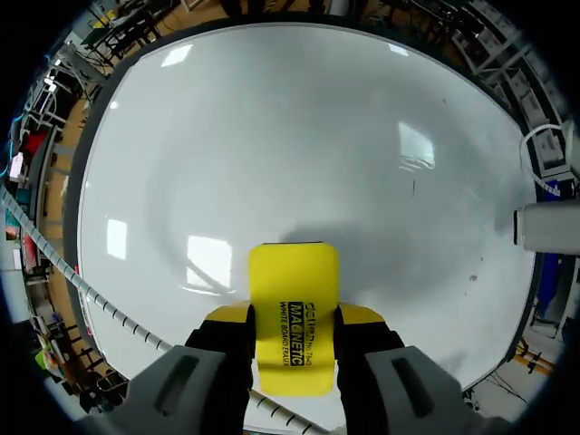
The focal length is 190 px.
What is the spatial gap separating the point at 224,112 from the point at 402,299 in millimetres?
244

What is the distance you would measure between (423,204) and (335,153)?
3.74 inches

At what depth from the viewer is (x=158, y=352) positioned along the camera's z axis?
144mm

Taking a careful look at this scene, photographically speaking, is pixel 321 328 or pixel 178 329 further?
pixel 178 329

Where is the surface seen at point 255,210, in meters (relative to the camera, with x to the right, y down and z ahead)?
(-0.032, -0.009, 0.150)

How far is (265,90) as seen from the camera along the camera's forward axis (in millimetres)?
154

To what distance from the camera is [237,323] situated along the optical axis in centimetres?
7.6

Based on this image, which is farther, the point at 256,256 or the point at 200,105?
the point at 200,105

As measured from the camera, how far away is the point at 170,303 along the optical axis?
147 millimetres

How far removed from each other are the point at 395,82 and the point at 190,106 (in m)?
0.230

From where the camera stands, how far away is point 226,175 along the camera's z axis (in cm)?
15.1

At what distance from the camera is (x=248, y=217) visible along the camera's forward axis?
15.0cm

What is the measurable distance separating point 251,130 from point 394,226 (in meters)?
0.150

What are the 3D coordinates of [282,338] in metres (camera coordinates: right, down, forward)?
(-0.007, 0.063, 0.090)

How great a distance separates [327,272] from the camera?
9.6 centimetres

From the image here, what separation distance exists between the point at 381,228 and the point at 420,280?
6.9 cm

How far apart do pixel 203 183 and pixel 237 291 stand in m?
0.097

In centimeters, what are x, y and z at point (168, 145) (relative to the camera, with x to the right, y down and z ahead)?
(-13.0, -7.9, 15.3)

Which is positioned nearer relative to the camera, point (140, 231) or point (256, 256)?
point (256, 256)

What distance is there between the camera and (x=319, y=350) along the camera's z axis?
88 millimetres

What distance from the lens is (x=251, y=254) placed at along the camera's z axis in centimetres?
9.9
